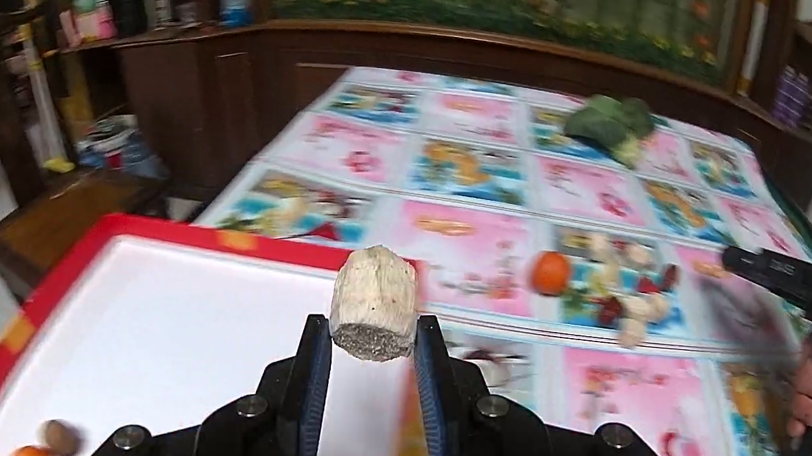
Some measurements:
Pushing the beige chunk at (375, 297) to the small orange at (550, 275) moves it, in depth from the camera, farther
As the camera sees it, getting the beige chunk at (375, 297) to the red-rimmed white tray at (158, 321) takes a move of 148 mm left, 49 mm down and 139 mm forward.
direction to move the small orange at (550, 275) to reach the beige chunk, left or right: left
